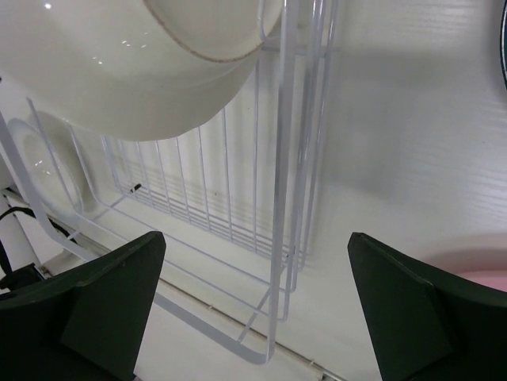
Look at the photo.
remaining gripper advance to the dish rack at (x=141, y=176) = 20.4 centimeters
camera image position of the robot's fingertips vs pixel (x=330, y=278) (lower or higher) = higher
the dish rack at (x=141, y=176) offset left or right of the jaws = left 14.9 centimeters
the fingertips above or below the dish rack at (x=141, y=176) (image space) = below
